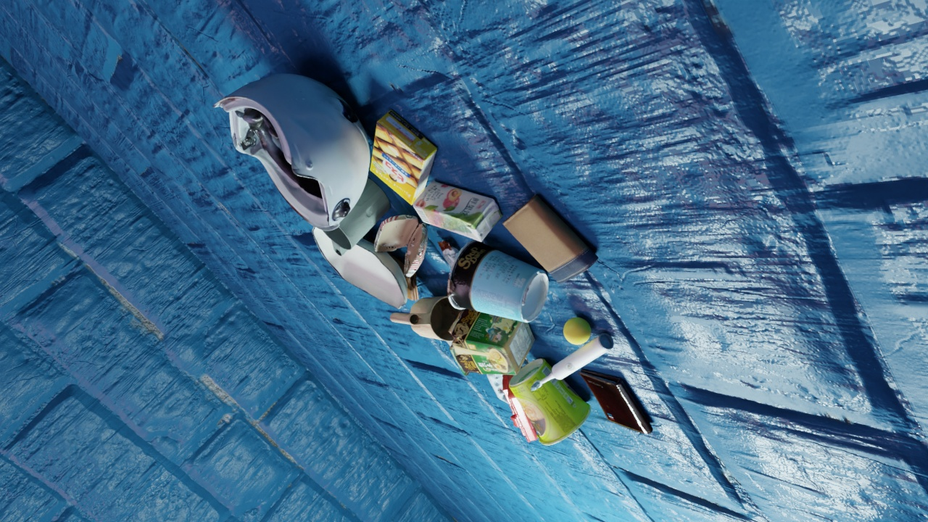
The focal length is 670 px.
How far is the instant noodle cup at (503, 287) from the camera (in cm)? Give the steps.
Endpoints: (450, 272), (547, 291)
Physical size ~ 14.6 cm
Apparent size = sqrt((547 - 450)**2 + (291 - 272)**2) = 99 px
Distance = focal length * physical size / apparent size = 670 * 14.6 / 99 = 98.8 cm
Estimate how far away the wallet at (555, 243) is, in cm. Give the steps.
Endpoints: (521, 208), (582, 272)
Physical size ~ 11.5 cm
Apparent size = sqrt((582 - 521)**2 + (272 - 208)**2) = 88 px
Distance = focal length * physical size / apparent size = 670 * 11.5 / 88 = 87.6 cm
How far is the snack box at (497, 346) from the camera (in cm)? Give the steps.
Endpoints: (451, 342), (533, 342)
Physical size ~ 14.0 cm
Apparent size = 533 - 451 = 82 px
Distance = focal length * physical size / apparent size = 670 * 14.0 / 82 = 114.4 cm
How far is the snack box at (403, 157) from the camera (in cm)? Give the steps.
Endpoints: (375, 128), (429, 174)
Physical size ~ 10.3 cm
Apparent size = sqrt((429 - 375)**2 + (174 - 128)**2) = 71 px
Distance = focal length * physical size / apparent size = 670 * 10.3 / 71 = 97.2 cm
